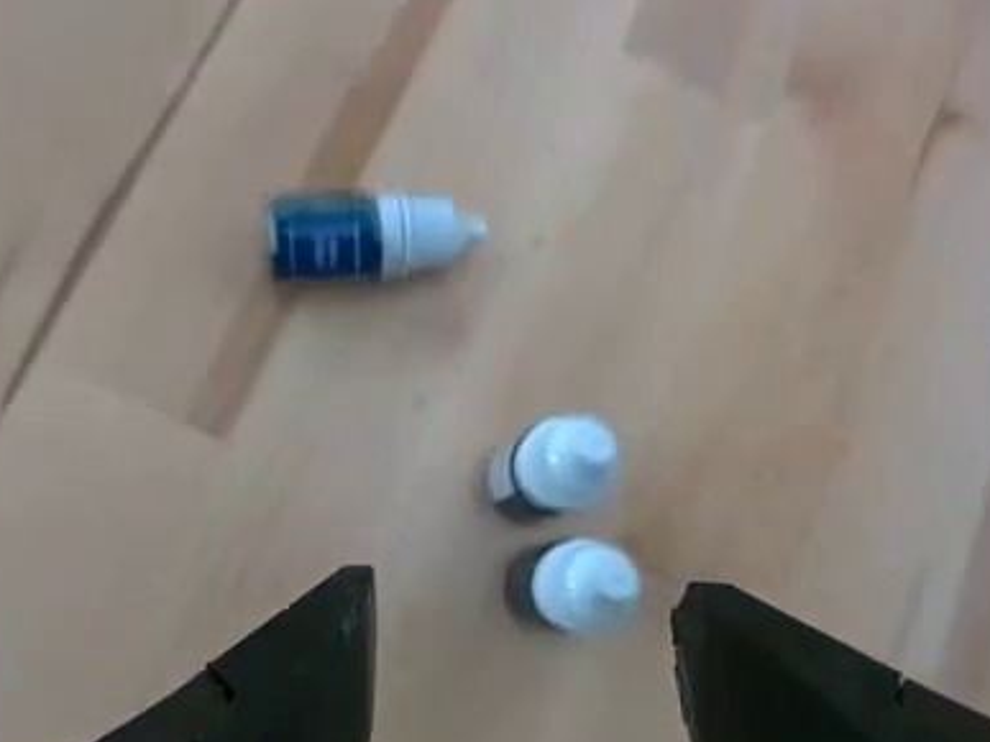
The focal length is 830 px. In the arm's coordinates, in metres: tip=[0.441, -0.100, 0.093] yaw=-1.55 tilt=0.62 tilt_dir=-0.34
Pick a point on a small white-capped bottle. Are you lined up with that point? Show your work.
Small white-capped bottle: pixel (551, 472)
Spot straight below the gripper: (423, 627)
Offset right in the image: about 0.017 m
Offset up in the image: about 0.028 m
Image right, in the arm's axes = (cos(yaw), sin(yaw)) = (cos(-1.55), sin(-1.55)) = (0.021, -1.000)
Image up, in the arm's axes = (-sin(yaw), cos(yaw)) = (1.000, 0.021)
Move = offset right * image right + offset up * image up = 0.017 * (0.021, -1.000) + 0.028 * (1.000, 0.021) = (0.028, -0.016) m
Target = tip + move = (0.441, -0.100) + (0.028, -0.016) = (0.469, -0.116) m
Length of the move = sqrt(0.028^2 + (-0.016)^2) = 0.032 m
Lined up (within 0.02 m)? 0.032 >= 0.02, so no
